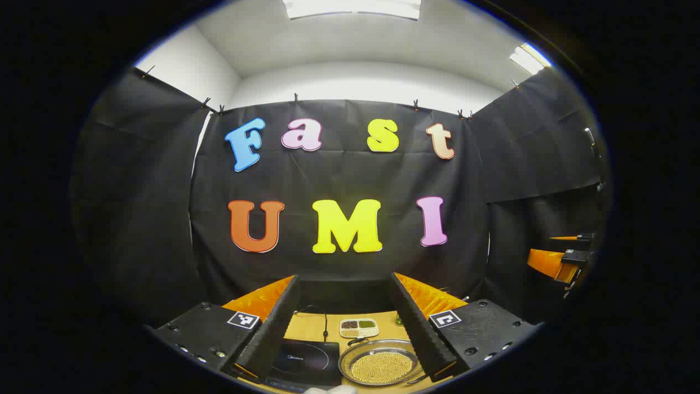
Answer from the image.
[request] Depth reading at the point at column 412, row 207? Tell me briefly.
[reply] Approximately 36.3 in.
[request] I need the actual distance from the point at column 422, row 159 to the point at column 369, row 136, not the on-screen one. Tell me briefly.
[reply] Straight line: 13.3 in.
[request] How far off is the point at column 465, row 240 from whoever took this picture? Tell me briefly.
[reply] It's about 34.6 in away.
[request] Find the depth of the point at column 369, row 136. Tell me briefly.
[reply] I'd say 37.6 in.
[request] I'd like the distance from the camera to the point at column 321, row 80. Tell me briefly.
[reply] It's about 47.7 in away.
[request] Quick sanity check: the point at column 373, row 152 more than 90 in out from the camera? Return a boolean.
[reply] false
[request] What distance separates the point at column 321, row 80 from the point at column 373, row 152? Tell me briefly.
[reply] It comes to 38.7 in.
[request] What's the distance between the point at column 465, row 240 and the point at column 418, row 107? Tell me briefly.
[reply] 40.3 in or so.
